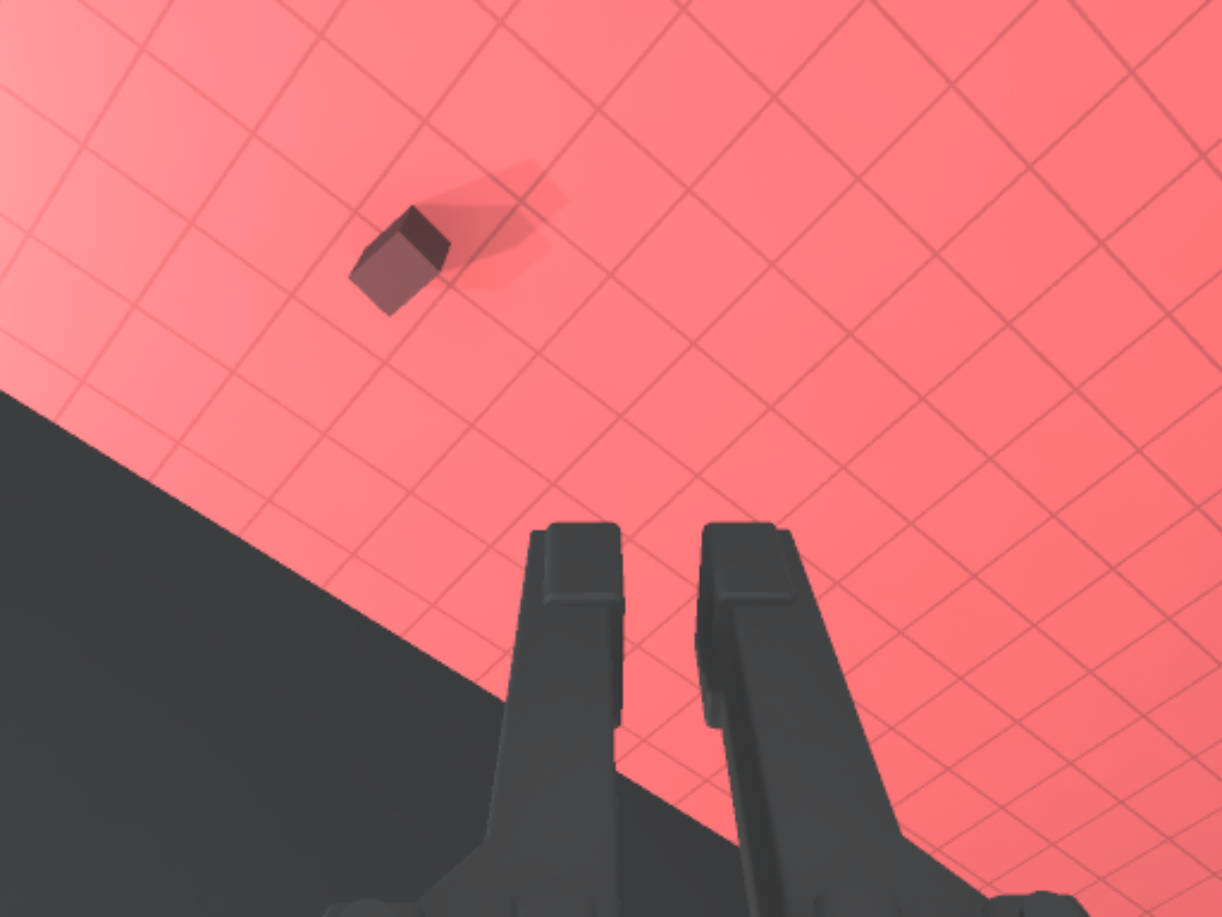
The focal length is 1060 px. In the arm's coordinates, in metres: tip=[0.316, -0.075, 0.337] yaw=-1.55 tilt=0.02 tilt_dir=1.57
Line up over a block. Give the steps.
Block: pixel (402, 261)
Spot straight below the gripper: (629, 122)
Offset right in the image ≈ -0.075 m
Offset up in the image ≈ -0.039 m
Image right, in the arm's axes = (cos(yaw), sin(yaw)) = (cos(-1.55), sin(-1.55)) = (0.021, -1.000)
Image up, in the arm's axes = (-sin(yaw), cos(yaw)) = (1.000, 0.021)
Move = offset right × image right + offset up × image up = -0.075 × (0.021, -1.000) + (-0.039) × (1.000, 0.021) = (-0.041, 0.074) m
Goal = tip + move = (0.316, -0.075) + (-0.041, 0.074) = (0.275, -0.001) m
Distance to move = √((-0.041)² + 0.074²) = 0.085 m
Already lined up (within 0.02 m)? 0.085 ≥ 0.02, so no
